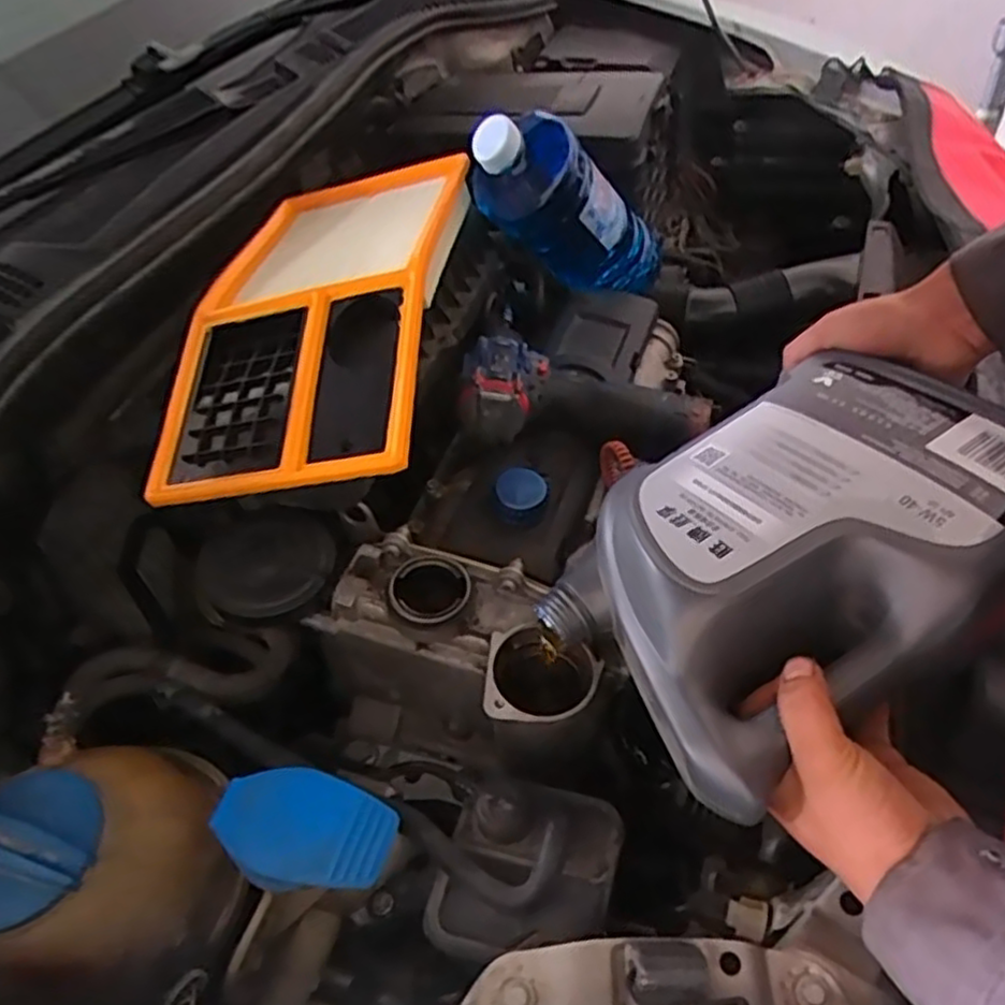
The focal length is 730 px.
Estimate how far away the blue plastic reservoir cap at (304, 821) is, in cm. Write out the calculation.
Endpoints: (210, 826), (400, 821)
Physical size ~ 10.0 cm
Size in pixels = sqrt((400 - 210)**2 + (826 - 821)**2) = 190 px
Depth = focal length * physical size / size in pixels = 730 * 10.0 / 190 = 38.4 cm
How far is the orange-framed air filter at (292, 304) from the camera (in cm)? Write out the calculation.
Endpoints: (463, 156), (149, 504)
Physical size ~ 36.4 cm
Size in pixels = sqrt((463 - 149)**2 + (504 - 156)**2) = 469 px
Depth = focal length * physical size / size in pixels = 730 * 36.4 / 469 = 56.7 cm
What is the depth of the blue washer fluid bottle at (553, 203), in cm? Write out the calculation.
Endpoints: (491, 114), (634, 293)
Physical size ~ 22.0 cm
Size in pixels = sqrt((634 - 491)**2 + (293 - 114)**2) = 229 px
Depth = focal length * physical size / size in pixels = 730 * 22.0 / 229 = 70.1 cm
